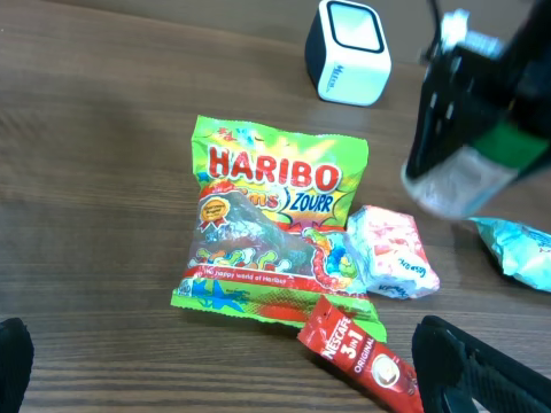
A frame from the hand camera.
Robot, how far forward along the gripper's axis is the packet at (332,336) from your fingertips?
Approximately 98 millimeters.
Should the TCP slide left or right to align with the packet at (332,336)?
Right.
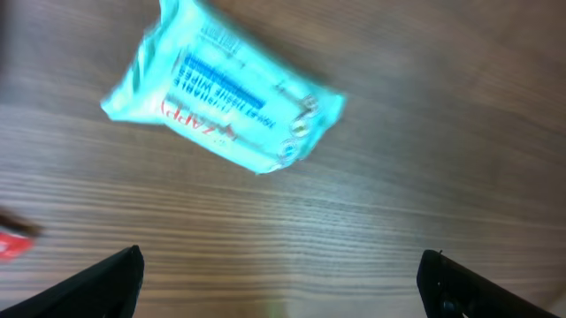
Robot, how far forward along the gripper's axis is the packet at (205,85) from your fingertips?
Approximately 75 millimeters.
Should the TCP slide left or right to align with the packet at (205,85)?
Left.
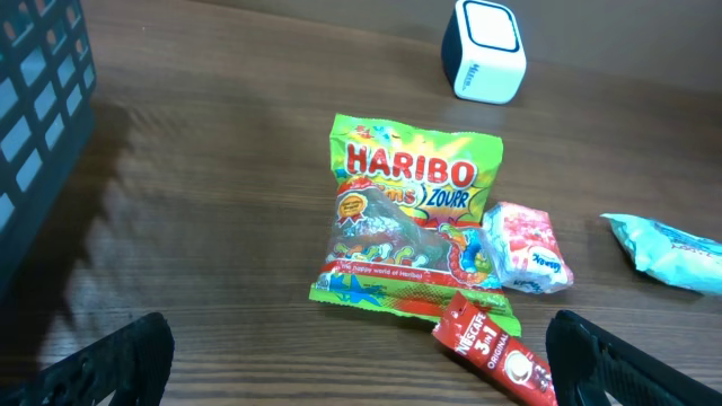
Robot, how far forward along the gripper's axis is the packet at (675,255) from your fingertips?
Approximately 176 millimeters.
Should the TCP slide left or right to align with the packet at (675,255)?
Right.
